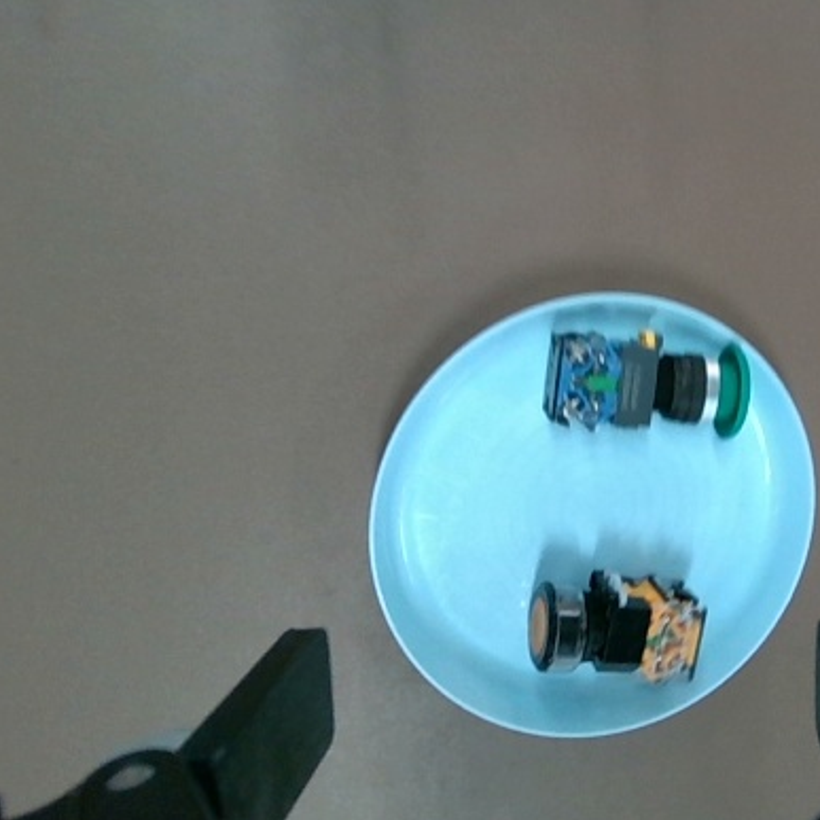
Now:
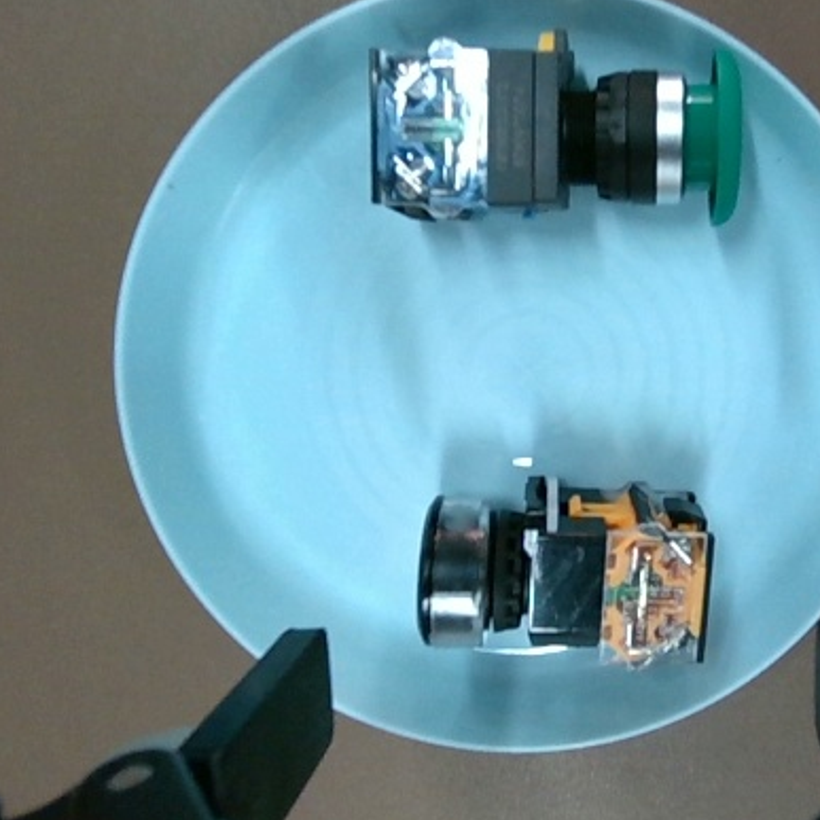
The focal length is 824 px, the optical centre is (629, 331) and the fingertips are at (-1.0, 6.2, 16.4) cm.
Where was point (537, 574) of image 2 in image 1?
[612, 630]
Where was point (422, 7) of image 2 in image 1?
[576, 308]
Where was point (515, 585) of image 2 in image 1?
[599, 636]
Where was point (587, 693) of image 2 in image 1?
[616, 702]
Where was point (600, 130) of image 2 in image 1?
[677, 389]
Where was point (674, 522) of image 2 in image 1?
[680, 599]
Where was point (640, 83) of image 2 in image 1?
[697, 364]
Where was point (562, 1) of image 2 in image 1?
[655, 314]
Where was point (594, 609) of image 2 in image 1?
[640, 650]
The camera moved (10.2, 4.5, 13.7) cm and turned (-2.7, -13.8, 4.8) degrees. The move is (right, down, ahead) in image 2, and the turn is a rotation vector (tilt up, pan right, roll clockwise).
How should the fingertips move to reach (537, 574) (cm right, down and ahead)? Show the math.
In image 1: (612, 630)
Lens distortion: small
With the camera's turn undone = (612, 630) rotated by (2.7, 13.8, -4.8) degrees = (836, 586)
Disparity in x = 836 - 537 = 299 px
Pixels from centre = 836 - 629 = 207 px
Depth = (focal length × move right - pixels from centre × move ahead) / disparity = (824 × 10.2 - 207 × 13.7) / 299 = (8404.8 - 2835.9) / 299 = 5568.9 / 299 = 18.6 cm
Right of the camera = (x - centre x) × depth / focal length = (537 - 629) × 18.6 / 824 = -2.1 cm
Down from the camera = (y - centre y) × depth / focal length = (574 - 331) × 18.6 / 824 = 5.5 cm
Offset = (right, down, depth) - fingertips = (-2.1, 5.5, 18.6) - (-1.0, 6.2, 16.4) = (-1.1, -0.7, 2.2) cm
Would the fingertips close on that exact spot? no
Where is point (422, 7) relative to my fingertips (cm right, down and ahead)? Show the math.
In image 1: (576, 308)
Lens distortion: small
With the camera's turn undone = (576, 308) rotated by (2.7, 13.8, -4.8) degrees = (773, 265)
Disparity in x = 773 - 422 = 351 px
Pixels from centre = 773 - 629 = 144 px
Depth = (focal length × move right - pixels from centre × move ahead) / disparity = (824 × 10.2 - 144 × 13.7) / 351 = (8404.8 - 1972.8) / 351 = 6432 / 351 = 18.3 cm
Right of the camera = (x - centre x) × depth / focal length = (422 - 629) × 18.3 / 824 = -4.6 cm
Down from the camera = (y - centre y) × depth / focal length = (7 - 331) × 18.3 / 824 = -7.2 cm
Offset = (right, down, depth) - fingertips = (-4.6, -7.2, 18.3) - (-1.0, 6.2, 16.4) = (-3.6, -13.4, 1.9) cm
Would the fingertips close on that exact spot? no
